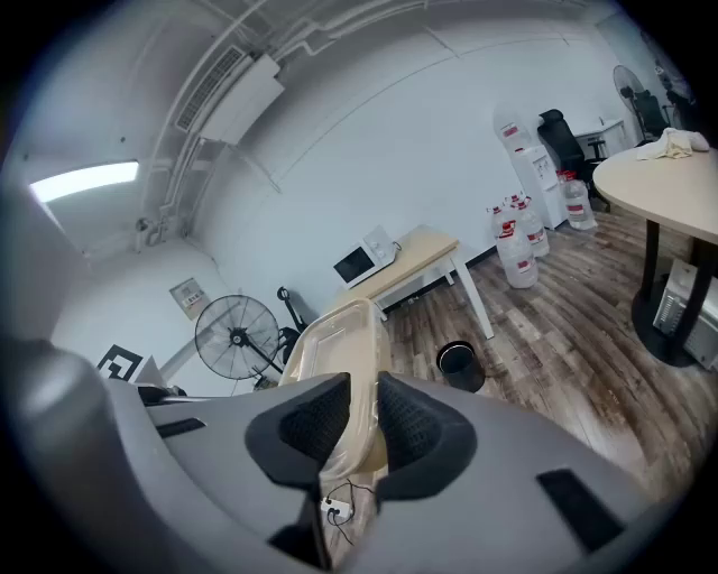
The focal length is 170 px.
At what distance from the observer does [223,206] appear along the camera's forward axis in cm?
209.7

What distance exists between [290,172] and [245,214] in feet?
3.104

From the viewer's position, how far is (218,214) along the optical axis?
216.3cm

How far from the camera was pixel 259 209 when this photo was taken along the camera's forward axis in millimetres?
2053

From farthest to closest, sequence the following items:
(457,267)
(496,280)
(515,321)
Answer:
(496,280) → (515,321) → (457,267)

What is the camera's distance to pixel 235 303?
152.7 centimetres

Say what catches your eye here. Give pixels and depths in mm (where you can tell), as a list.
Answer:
- container (338, 342)
- bin (460, 364): 1036 mm

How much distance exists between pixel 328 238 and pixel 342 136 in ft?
4.024

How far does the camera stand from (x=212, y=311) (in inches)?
54.40

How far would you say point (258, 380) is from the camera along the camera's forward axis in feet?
7.380

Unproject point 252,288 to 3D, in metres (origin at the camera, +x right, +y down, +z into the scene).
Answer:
(-1.839, -0.025, 2.628)

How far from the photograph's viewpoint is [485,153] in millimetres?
1347

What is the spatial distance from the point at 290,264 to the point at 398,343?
1794 millimetres

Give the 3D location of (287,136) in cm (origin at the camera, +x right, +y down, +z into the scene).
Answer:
(-91.0, -189.8, 159.7)

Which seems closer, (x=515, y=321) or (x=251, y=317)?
(x=515, y=321)

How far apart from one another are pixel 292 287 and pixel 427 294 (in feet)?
6.388

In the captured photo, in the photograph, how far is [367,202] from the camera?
1.830 m

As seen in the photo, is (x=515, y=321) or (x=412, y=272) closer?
(x=412, y=272)
